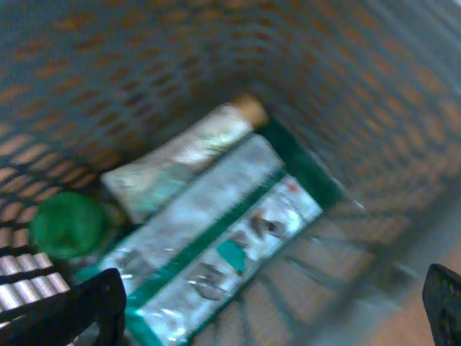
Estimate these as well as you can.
How far must you still advance to be level with the silver-and-green pack?
a. 37.1 centimeters
b. 23.8 centimeters
-> b. 23.8 centimeters
Left or right: which way must the jaws travel to line up with the silver-and-green pack?
a. right
b. left
-> b. left
How should I move, left or right, to get my gripper in line with the pale tube?
a. left
b. right
-> a. left
What side-to-side motion aligns the claw with the green cap?
a. right by 21.0 centimeters
b. left by 21.0 centimeters
-> b. left by 21.0 centimeters
In the approach direction, what's the distance between the fingertips and the grey basket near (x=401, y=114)?
a. 36.7 centimeters
b. 20.7 centimeters
-> b. 20.7 centimeters
how far ahead along the gripper direction is the pale tube
a. 28.4 centimeters
b. 14.0 centimeters
c. 57.7 centimeters
-> a. 28.4 centimeters
After a 50 centimeters push forward along its pointing axis, is the end effector still shy of the green cap?
a. Yes
b. No
-> b. No
Should the end effector go left or right so it's aligned with the grey basket?
a. right
b. left
-> a. right
